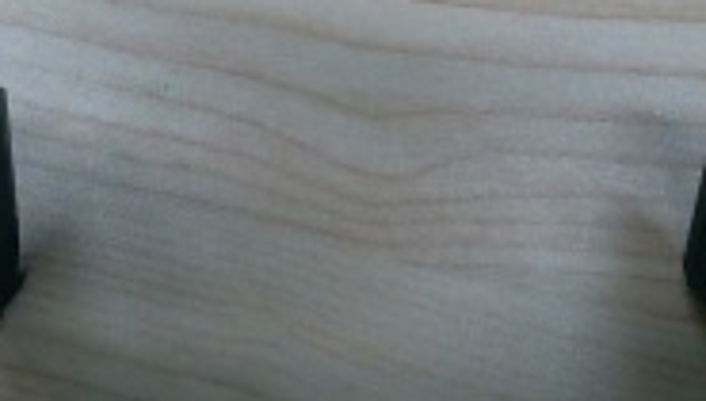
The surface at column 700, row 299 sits 4.1 inches from the camera.
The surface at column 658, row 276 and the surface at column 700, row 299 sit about 0.2 inches from each other.
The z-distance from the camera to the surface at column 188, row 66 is 4.4 inches.
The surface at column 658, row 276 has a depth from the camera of 4.2 inches.
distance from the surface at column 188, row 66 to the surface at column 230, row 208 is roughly 0.8 inches
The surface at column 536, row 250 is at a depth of 4.2 inches.
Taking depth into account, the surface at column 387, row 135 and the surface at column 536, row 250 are 0.9 inches apart.
